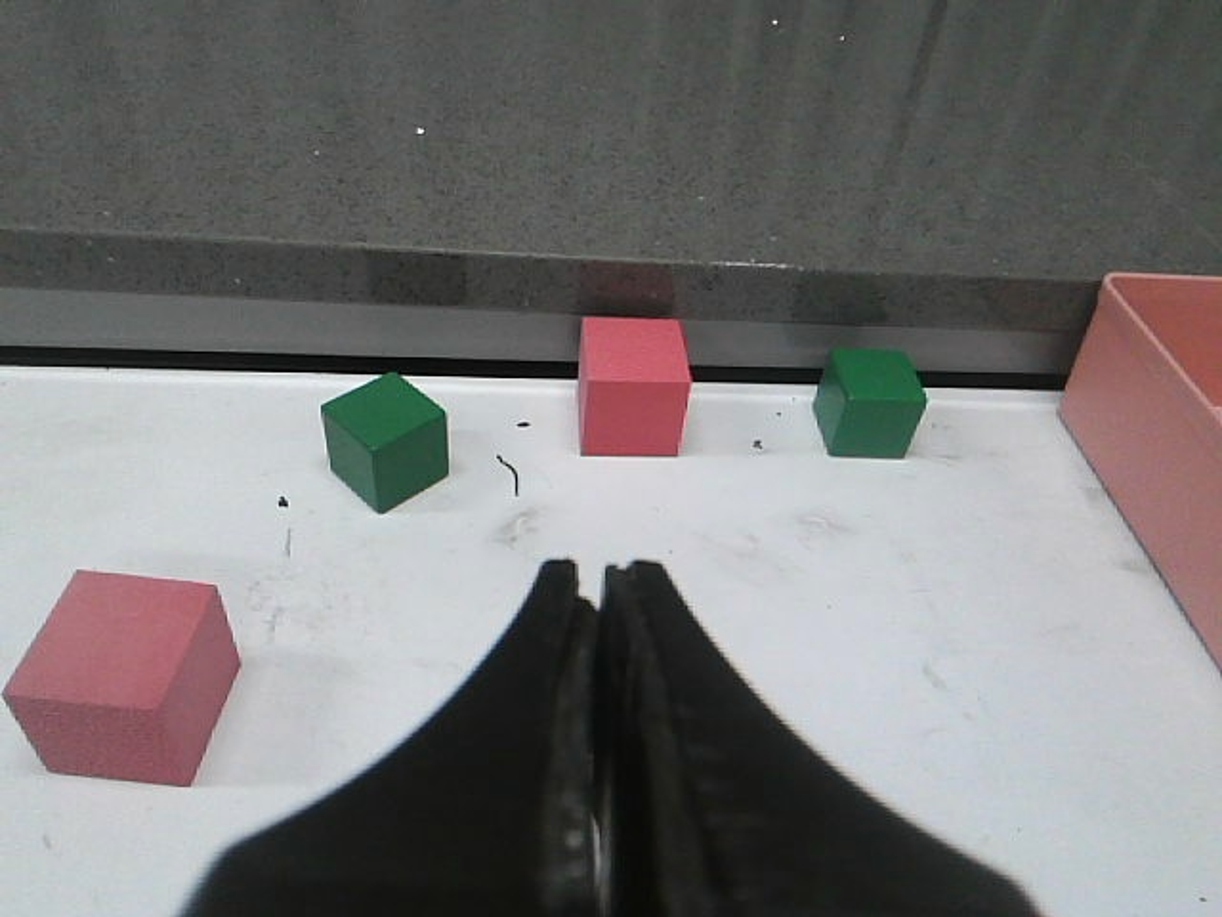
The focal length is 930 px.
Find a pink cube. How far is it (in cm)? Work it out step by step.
Location: (117, 692)
Opposite edges: (20, 665), (227, 689)
Span in the image = √((227 − 20)² + (689 − 665)²) = 208 px
Actual span ≈ 8.1 cm
Distance from the camera = focal length × actual span ÷ span in the image = 930 × 8.1 ÷ 208 = 36.2 cm
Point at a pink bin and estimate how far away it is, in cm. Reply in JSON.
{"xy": [1142, 392], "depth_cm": 53.1}
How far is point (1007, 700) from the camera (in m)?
0.457
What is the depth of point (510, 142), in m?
0.643
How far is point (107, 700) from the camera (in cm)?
35.1
